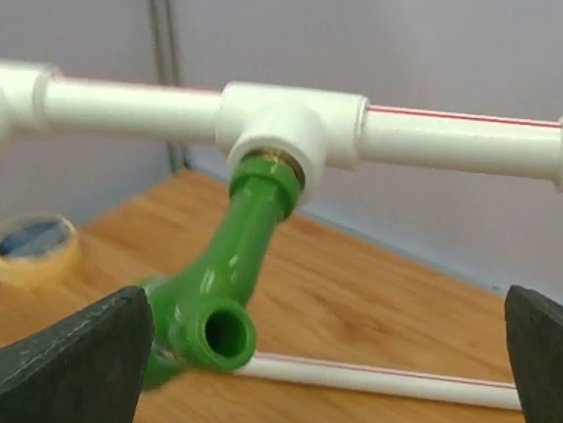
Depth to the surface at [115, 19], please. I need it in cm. 89.6 centimeters
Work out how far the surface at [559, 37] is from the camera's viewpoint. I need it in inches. 23.7 inches
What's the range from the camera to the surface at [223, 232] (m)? 0.210 meters
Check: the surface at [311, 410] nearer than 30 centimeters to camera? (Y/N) N
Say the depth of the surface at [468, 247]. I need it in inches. 30.7 inches
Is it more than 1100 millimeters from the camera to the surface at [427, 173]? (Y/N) N
